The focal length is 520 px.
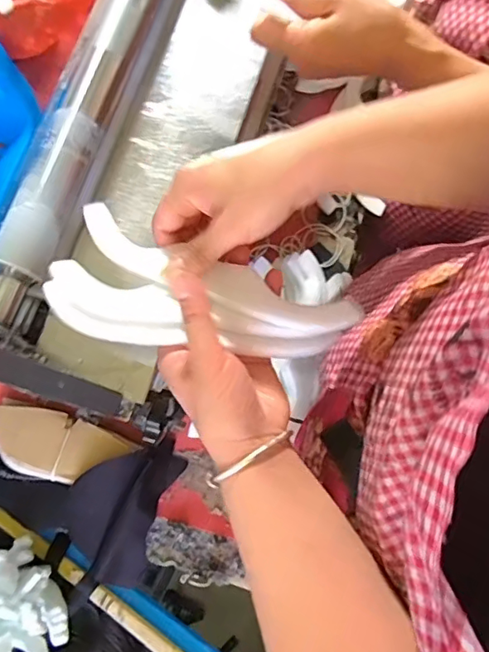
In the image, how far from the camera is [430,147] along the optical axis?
0.302m

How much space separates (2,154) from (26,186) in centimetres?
28.7

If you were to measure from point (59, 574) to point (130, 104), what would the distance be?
0.526 metres

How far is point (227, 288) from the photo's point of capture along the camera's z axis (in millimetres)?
362

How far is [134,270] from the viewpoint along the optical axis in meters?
0.371

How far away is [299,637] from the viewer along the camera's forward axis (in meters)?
0.294

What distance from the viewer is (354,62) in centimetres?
39.1

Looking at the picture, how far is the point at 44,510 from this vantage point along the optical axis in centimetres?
56.7

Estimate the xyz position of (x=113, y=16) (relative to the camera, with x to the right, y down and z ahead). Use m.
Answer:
(-0.111, -0.260, 0.424)

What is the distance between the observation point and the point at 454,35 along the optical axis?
0.442 m

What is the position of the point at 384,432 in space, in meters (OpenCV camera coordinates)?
(0.086, 0.065, 0.327)

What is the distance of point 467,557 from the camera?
0.197 metres

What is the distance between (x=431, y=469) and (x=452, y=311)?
134mm

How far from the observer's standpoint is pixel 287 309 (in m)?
0.362

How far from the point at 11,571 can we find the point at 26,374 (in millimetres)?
297

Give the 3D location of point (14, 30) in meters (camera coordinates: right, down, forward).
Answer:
(-0.271, -0.348, 0.589)
